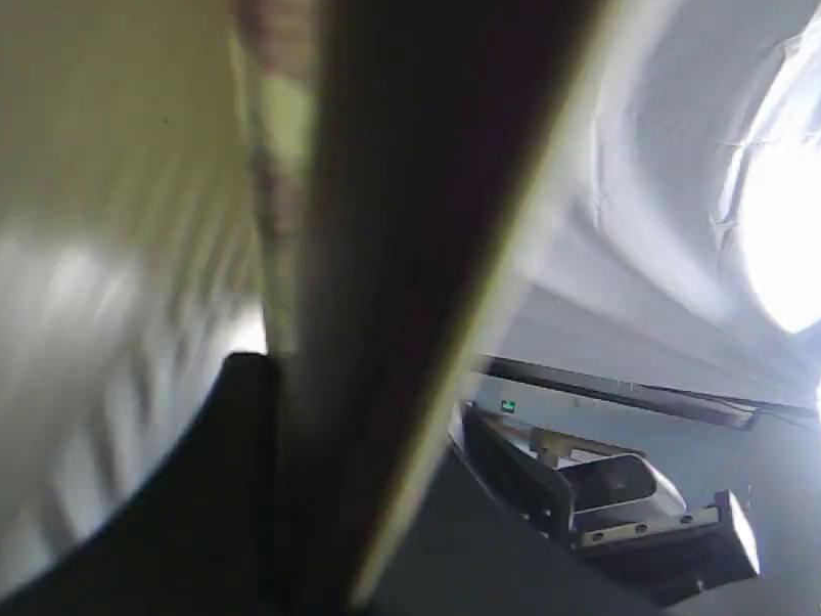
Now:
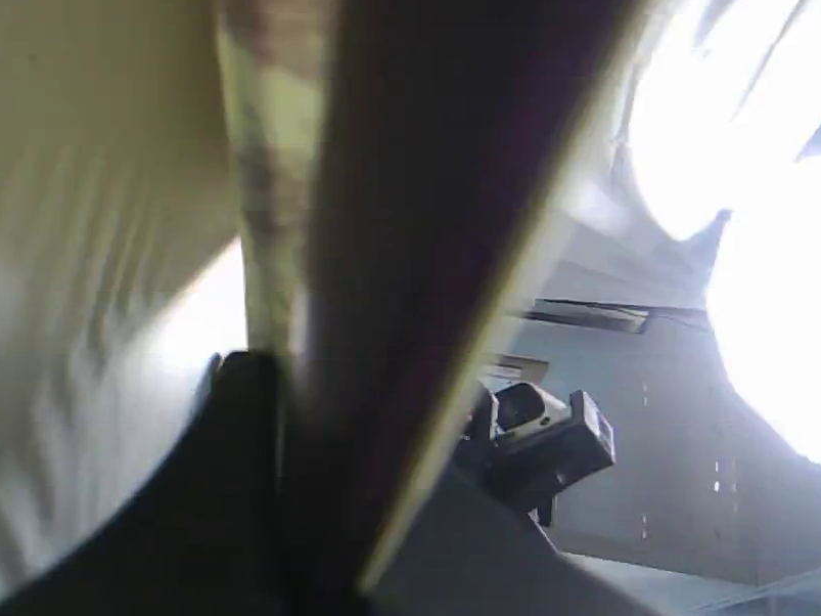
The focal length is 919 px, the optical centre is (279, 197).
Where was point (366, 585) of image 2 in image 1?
on the gripper
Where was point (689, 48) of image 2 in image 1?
[805, 134]
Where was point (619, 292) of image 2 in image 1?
[722, 383]
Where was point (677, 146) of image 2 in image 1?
[789, 235]
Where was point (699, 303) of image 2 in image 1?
[810, 402]
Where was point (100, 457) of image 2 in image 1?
hidden
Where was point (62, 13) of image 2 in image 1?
[191, 86]
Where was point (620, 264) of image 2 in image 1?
[724, 354]
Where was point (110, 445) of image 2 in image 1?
hidden
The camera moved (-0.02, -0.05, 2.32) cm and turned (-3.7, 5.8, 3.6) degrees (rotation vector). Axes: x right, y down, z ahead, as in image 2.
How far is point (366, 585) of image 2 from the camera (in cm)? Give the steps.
Match in image 1: it moves with the camera, so can't triangulate
Estimated depth ≈ 6.5 cm
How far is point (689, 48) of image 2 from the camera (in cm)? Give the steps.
Match in image 1: (805, 134)
Lens distortion: small
Without the rotation = (805, 134) rotated by (3.7, -5.8, -3.6) degrees = (685, 50)
Shift in x = 685 − 689 = -4 px, too small to triangulate
Estimated depth ≈ 189.4 cm
